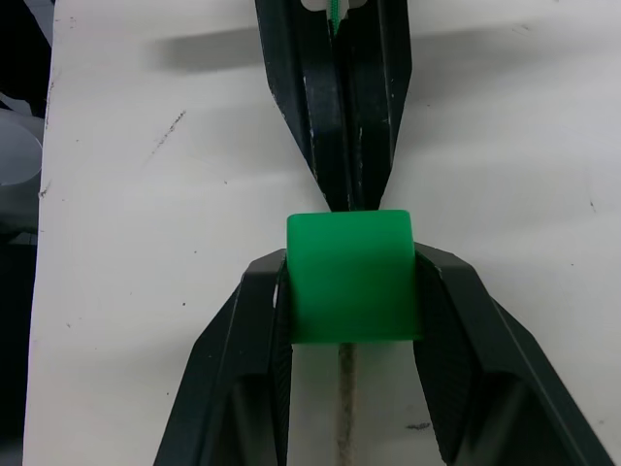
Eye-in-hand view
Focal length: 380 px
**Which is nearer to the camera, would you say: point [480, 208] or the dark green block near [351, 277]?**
dark green block near [351, 277]

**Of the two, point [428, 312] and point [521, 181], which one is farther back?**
point [521, 181]

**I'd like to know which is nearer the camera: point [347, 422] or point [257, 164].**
point [347, 422]

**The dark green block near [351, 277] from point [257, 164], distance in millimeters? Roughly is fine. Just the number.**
55

